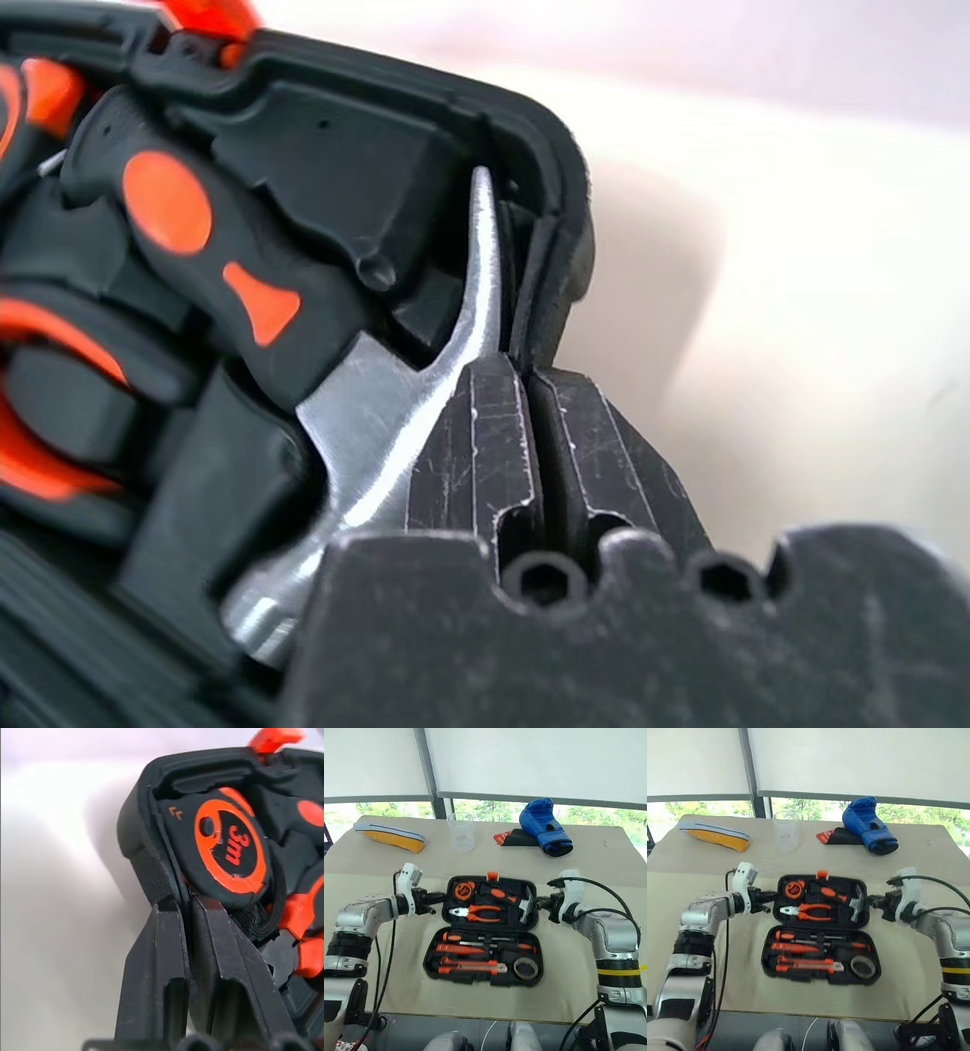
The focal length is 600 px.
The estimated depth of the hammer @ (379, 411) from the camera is 111 millimetres.
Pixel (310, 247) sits 126 millimetres from the camera.
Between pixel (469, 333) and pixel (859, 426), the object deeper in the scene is pixel (859, 426).
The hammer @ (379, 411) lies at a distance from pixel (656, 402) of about 70 millimetres.
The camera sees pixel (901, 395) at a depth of 131 millimetres.
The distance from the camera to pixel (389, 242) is 119 millimetres.
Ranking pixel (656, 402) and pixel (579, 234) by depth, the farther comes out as pixel (656, 402).
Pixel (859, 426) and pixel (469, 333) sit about 90 millimetres from each other.
